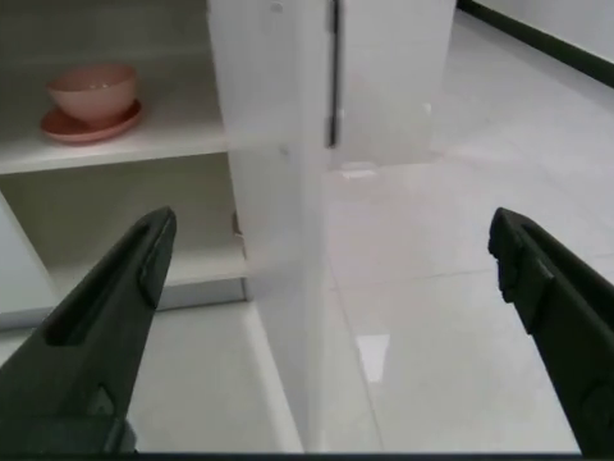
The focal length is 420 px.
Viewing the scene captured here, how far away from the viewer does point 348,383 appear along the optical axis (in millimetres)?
815

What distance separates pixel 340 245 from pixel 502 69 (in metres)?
1.36

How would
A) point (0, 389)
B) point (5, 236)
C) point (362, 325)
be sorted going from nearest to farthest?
point (0, 389) < point (5, 236) < point (362, 325)

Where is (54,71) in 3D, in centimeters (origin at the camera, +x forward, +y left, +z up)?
(92.0, 57.1, 36.0)

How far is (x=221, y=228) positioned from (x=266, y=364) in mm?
310

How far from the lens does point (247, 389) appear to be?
0.80m

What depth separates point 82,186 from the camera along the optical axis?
102.1 centimetres

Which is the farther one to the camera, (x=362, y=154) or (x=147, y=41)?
(x=362, y=154)

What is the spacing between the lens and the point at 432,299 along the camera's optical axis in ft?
3.14

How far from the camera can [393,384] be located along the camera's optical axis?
2.670ft

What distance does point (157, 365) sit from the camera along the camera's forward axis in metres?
0.84

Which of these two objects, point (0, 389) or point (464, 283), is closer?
point (0, 389)

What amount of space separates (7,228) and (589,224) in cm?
138.1

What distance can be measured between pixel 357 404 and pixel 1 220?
2.310 feet

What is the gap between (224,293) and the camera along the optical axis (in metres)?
0.93

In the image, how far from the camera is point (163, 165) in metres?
1.06

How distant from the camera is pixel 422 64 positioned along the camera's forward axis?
1224 mm

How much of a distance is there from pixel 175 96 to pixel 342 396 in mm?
666

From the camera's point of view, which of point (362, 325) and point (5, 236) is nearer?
point (5, 236)

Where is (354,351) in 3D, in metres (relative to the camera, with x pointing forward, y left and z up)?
(0.863, -0.099, -0.254)

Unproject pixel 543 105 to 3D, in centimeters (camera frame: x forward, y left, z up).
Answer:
(162.8, -93.7, 49.5)

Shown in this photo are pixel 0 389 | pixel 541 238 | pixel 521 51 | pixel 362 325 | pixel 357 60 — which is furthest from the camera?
pixel 521 51

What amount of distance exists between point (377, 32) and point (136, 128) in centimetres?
75.0
